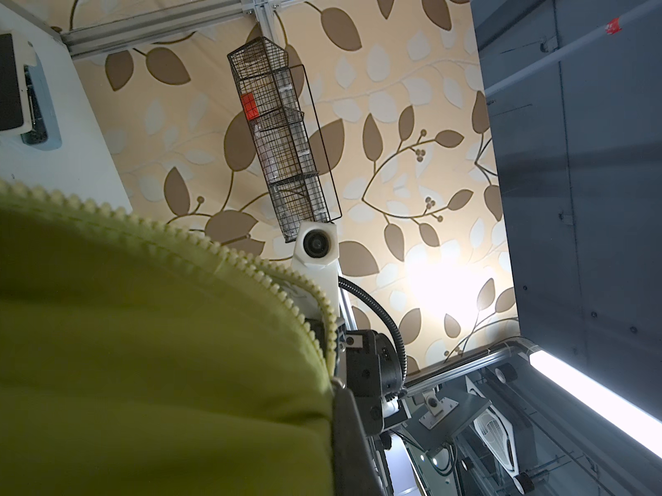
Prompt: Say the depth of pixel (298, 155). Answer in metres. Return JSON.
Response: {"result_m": 0.688}

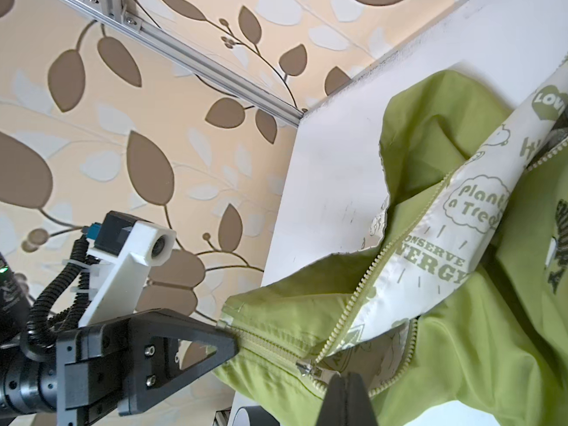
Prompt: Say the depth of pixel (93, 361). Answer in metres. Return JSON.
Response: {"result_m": 0.238}

